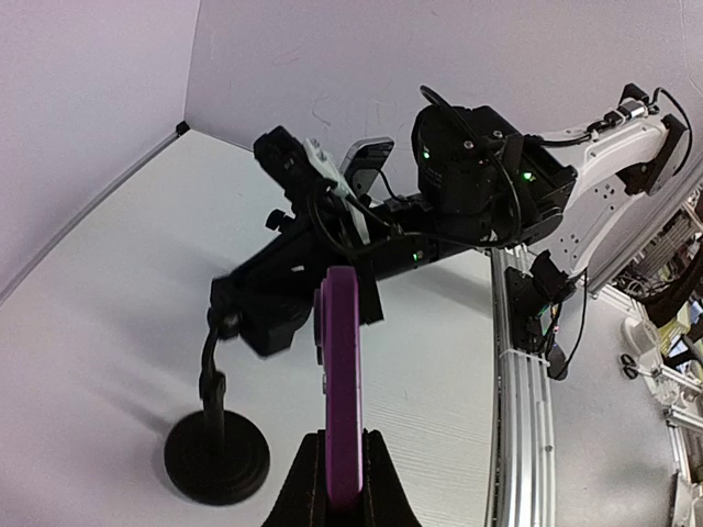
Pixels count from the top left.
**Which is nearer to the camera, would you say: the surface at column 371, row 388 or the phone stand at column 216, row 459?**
the phone stand at column 216, row 459

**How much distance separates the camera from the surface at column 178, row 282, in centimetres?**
about 48.9cm

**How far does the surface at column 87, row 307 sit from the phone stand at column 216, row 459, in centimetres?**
about 25.9cm

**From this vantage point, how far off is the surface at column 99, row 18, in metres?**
about 0.366m

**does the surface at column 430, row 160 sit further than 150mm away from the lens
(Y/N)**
Y

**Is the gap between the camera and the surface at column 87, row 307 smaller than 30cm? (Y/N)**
N

